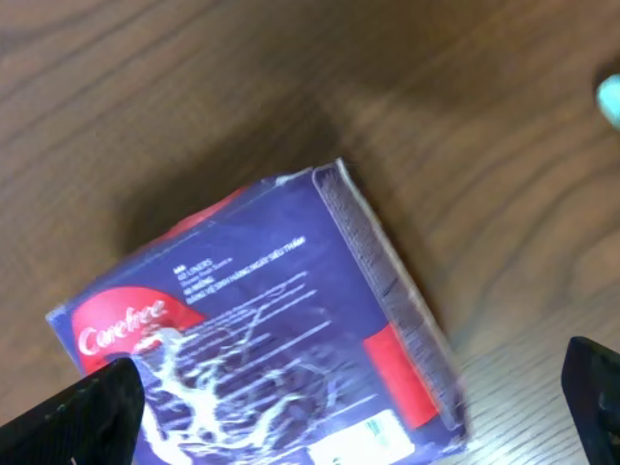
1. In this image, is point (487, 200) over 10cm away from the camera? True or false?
True.
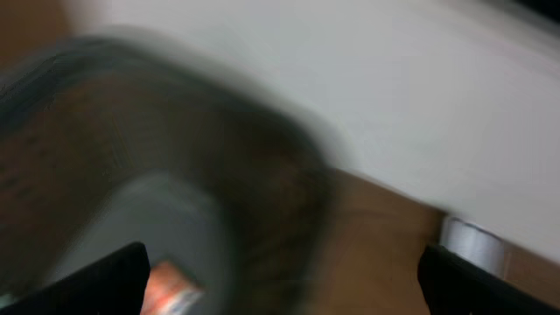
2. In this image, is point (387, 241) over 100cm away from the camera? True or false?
False.
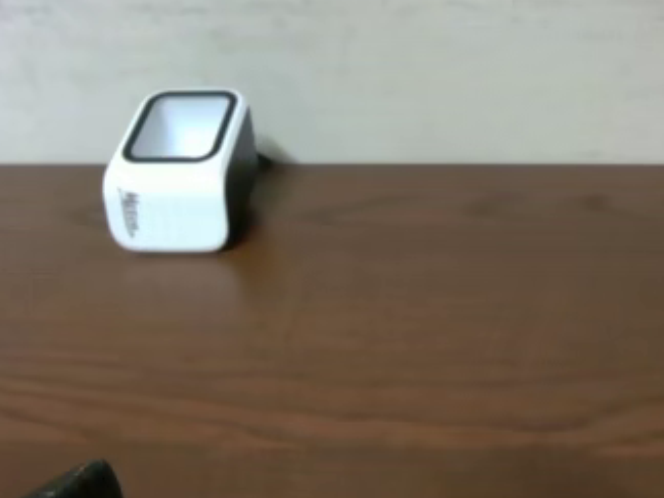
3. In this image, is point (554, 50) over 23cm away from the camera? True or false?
True.
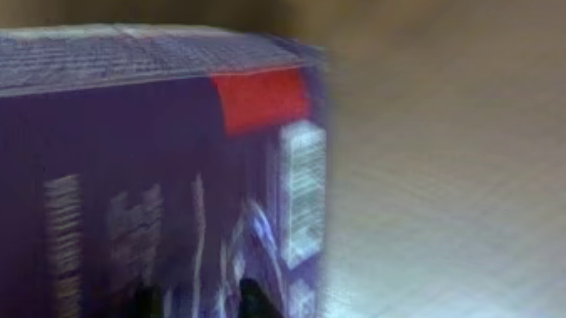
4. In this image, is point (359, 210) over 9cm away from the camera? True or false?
True.
